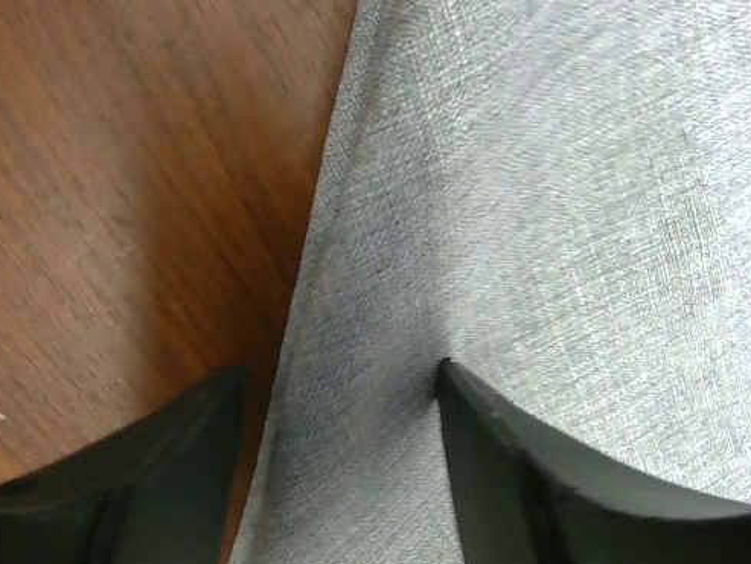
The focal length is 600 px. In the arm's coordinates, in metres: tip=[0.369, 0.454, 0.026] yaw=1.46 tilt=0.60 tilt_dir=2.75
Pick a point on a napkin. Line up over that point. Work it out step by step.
Napkin: at (575, 156)
Where the gripper would land: (337, 374)
Error right in the picture ~ 0.055 m
Error up in the picture ~ 0.052 m
Picture right, in the arm's axes = (cos(yaw), sin(yaw)) = (cos(1.46), sin(1.46)) = (0.111, 0.994)
Picture up, in the arm's axes = (-sin(yaw), cos(yaw)) = (-0.994, 0.111)
Move = error right * picture right + error up * picture up = 0.055 * (0.111, 0.994) + 0.052 * (-0.994, 0.111) = (-0.046, 0.060) m
Target = tip + move = (0.369, 0.454) + (-0.046, 0.060) = (0.323, 0.514) m
Length of the move = sqrt((-0.046)**2 + 0.060**2) = 0.076 m
Lined up before the move (within 0.02 m)? 0.076 >= 0.02, so no
